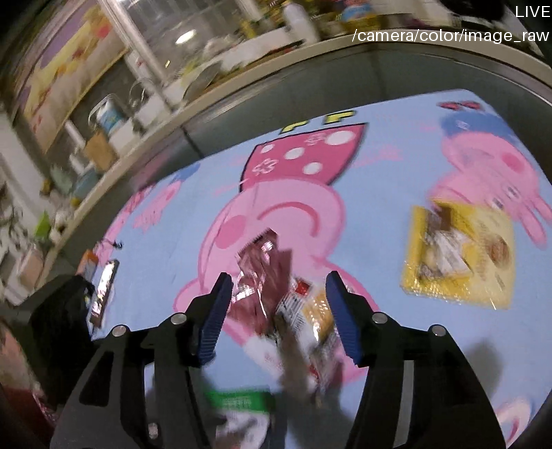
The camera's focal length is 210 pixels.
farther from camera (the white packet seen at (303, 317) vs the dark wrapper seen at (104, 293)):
The dark wrapper
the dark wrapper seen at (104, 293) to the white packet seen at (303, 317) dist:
44.5 cm
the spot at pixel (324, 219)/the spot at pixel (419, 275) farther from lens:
The spot at pixel (324, 219)
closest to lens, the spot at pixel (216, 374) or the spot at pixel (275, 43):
The spot at pixel (216, 374)
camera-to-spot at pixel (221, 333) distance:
17.7 cm
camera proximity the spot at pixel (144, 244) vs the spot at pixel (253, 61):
The spot at pixel (144, 244)
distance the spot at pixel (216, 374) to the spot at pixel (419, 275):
19.0 cm
